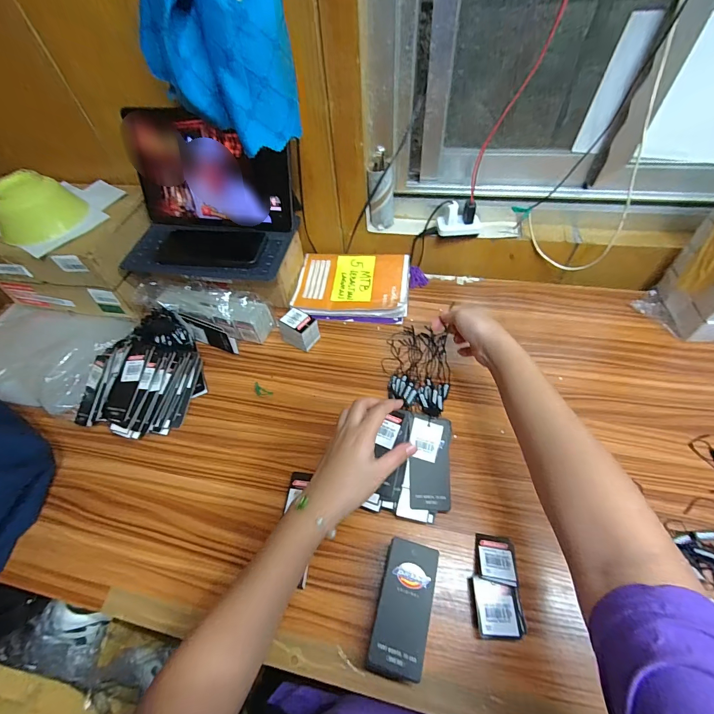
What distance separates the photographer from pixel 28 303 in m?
0.678

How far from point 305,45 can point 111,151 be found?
39.7 centimetres

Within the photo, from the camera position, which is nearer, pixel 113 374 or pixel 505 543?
pixel 505 543

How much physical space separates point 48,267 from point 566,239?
0.862m

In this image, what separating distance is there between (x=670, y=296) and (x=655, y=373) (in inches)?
6.34

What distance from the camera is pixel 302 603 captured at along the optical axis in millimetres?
382

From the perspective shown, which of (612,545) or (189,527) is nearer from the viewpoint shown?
(612,545)

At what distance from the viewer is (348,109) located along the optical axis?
1.646ft

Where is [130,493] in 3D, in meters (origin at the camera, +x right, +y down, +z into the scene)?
(-0.299, 0.181, 0.453)

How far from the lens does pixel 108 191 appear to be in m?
0.625

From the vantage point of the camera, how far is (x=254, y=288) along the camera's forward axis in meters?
0.615

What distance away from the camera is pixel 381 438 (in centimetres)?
45.0

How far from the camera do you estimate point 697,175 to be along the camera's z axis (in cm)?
61.7

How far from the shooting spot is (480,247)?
63.7 centimetres

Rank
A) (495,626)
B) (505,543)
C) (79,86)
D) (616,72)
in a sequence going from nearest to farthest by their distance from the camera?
(495,626)
(505,543)
(616,72)
(79,86)

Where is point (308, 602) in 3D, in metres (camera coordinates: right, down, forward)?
(-0.055, 0.272, 0.383)

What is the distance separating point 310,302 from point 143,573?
45.0 cm

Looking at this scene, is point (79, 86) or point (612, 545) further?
point (79, 86)

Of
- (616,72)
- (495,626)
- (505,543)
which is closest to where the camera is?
(495,626)

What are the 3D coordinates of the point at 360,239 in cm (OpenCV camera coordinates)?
(0.6, -22.5, 68.1)

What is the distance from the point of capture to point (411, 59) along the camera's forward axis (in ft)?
1.603

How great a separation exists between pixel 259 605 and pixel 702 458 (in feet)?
1.786

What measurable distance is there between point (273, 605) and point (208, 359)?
39.4cm
